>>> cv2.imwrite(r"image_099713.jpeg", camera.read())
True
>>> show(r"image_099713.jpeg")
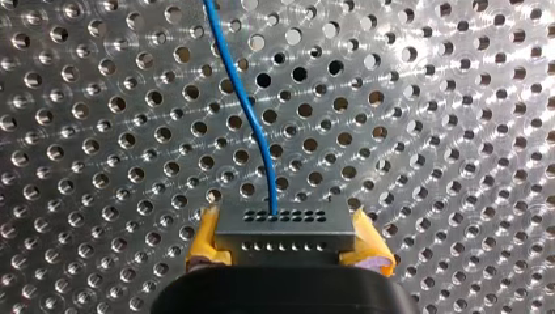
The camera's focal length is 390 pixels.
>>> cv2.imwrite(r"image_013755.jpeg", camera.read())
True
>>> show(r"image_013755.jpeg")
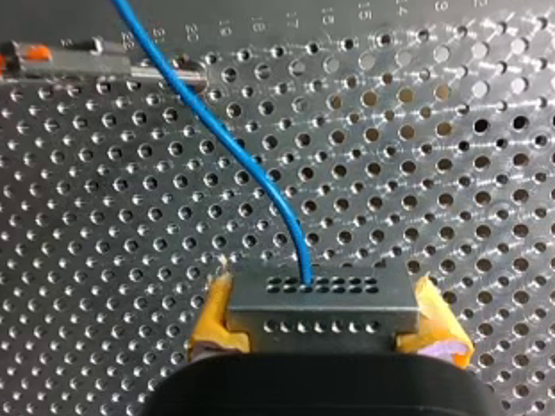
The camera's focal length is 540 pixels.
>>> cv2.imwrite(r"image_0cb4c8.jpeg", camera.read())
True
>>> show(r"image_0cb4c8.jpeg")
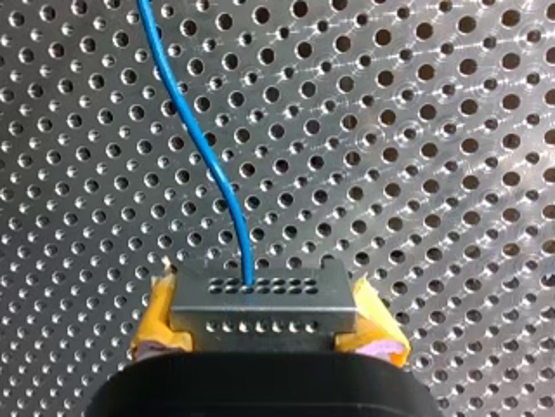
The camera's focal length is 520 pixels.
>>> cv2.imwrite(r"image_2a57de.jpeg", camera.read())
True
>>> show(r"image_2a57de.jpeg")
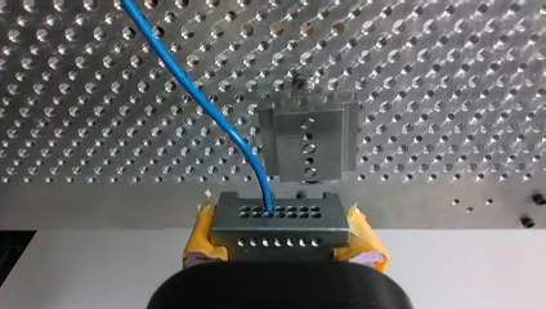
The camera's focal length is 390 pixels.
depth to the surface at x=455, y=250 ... 18.6 inches.
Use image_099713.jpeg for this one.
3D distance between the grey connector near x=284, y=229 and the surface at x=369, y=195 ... 4.8 inches.
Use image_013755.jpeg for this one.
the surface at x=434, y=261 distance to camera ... 12.3 inches.
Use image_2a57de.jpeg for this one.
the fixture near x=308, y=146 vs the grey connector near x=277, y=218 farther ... The fixture.
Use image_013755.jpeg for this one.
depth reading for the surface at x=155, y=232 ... 13.8 inches.
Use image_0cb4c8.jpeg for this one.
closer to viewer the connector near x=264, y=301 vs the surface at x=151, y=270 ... The connector near x=264, y=301.
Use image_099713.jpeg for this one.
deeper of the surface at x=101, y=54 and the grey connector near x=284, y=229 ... The surface at x=101, y=54.
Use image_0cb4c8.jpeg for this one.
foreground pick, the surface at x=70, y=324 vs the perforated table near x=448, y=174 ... The perforated table near x=448, y=174.
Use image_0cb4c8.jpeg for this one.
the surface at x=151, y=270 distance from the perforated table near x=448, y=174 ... 7.4 inches.
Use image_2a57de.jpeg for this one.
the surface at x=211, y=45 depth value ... 10.6 inches.
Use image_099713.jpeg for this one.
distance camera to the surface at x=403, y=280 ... 9.8 inches.
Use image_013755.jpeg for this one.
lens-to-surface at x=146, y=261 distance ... 14.1 inches.
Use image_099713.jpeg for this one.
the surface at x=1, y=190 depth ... 8.8 inches.
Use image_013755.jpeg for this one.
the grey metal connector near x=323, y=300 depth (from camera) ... 4.9 inches.
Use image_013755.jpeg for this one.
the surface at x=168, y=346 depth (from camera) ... 14.5 inches.
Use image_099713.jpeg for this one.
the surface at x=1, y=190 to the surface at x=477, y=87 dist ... 10.8 inches.
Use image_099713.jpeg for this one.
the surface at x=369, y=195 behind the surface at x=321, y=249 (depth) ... 4.4 inches.
